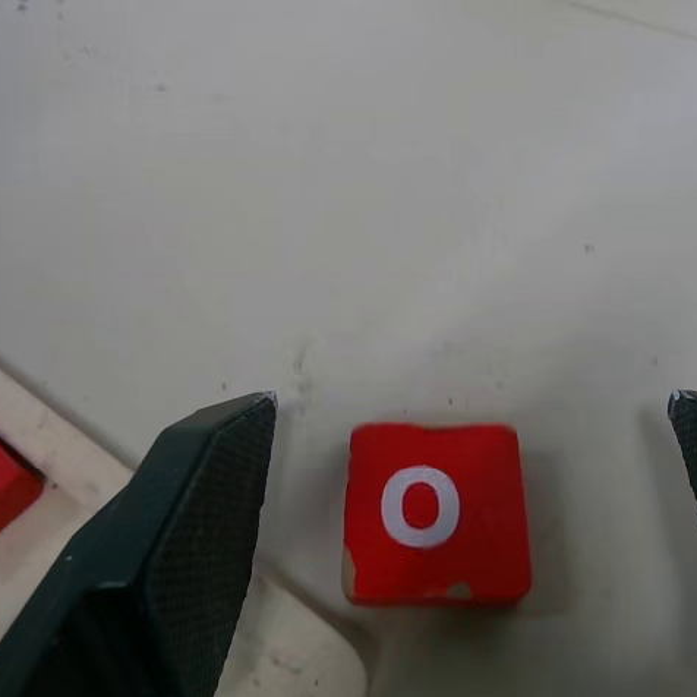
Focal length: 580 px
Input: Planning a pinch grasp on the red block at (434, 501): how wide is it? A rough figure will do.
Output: 1in
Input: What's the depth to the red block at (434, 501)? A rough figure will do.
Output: 4in
